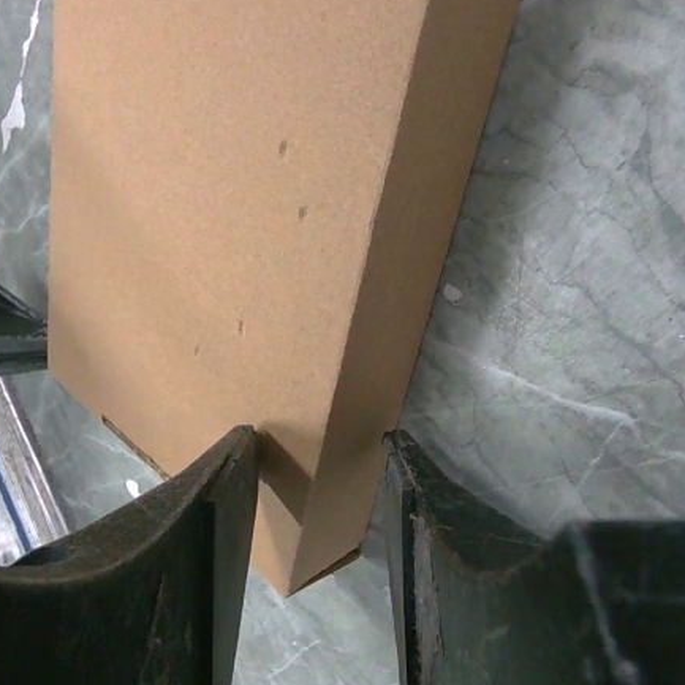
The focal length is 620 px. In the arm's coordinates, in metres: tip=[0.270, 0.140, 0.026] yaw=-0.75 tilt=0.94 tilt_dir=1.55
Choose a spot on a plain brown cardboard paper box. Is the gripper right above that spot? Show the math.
Plain brown cardboard paper box: pixel (264, 146)
Where the gripper would land: (332, 434)
Gap right in the image ≈ -0.007 m
Gap up in the image ≈ 0.066 m
Image right, in the arm's axes = (cos(yaw), sin(yaw)) = (cos(-0.75), sin(-0.75)) = (0.732, -0.682)
Image up, in the arm's axes = (-sin(yaw), cos(yaw)) = (0.682, 0.732)
Move = gap right × image right + gap up × image up = -0.007 × (0.732, -0.682) + 0.066 × (0.682, 0.732) = (0.040, 0.053) m
Target = tip + move = (0.270, 0.140) + (0.040, 0.053) = (0.310, 0.193) m
Length of the move = √(0.040² + 0.053²) = 0.066 m
Lined up (within 0.02 m)? 0.066 ≥ 0.02, so no
